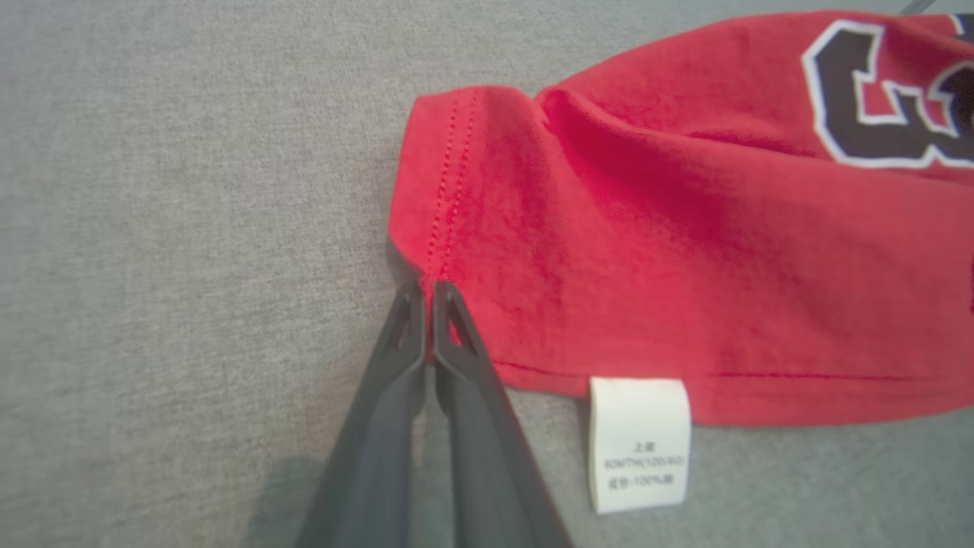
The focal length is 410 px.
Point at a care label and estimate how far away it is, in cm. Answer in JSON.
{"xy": [639, 420], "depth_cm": 10.1}
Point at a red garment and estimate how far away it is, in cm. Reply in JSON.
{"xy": [692, 221], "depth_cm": 11.3}
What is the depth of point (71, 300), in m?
0.092
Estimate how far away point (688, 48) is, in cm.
12.6
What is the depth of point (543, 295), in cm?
11.0
